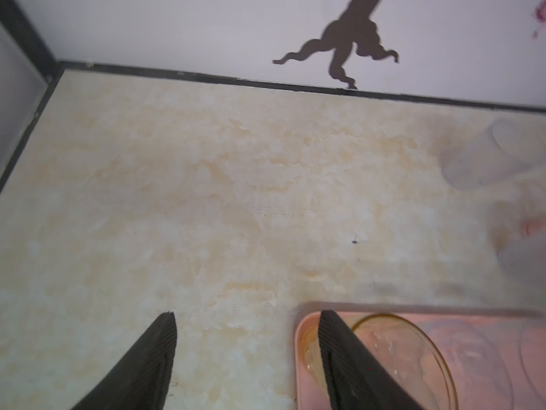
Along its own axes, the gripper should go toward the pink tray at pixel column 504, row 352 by 339 millimetres right and 218 millimetres down.
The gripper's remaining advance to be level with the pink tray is 115 millimetres.
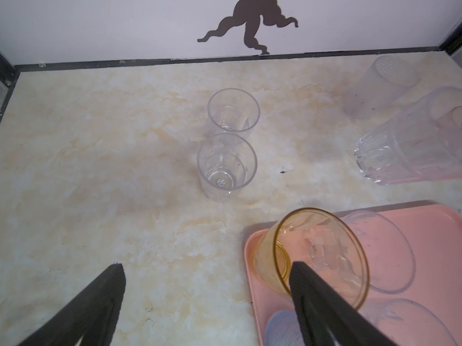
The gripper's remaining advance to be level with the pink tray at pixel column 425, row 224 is 185 millimetres.
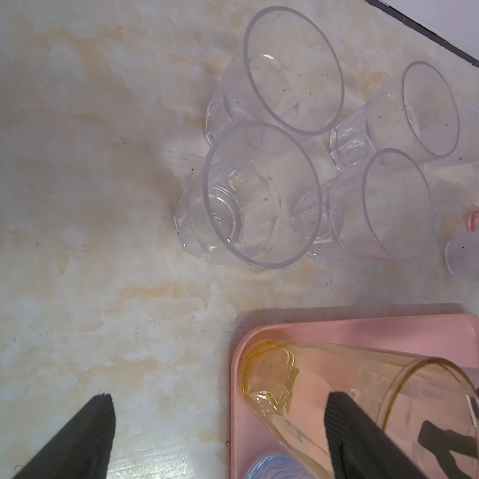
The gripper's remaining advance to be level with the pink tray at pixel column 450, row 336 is 221 millimetres.
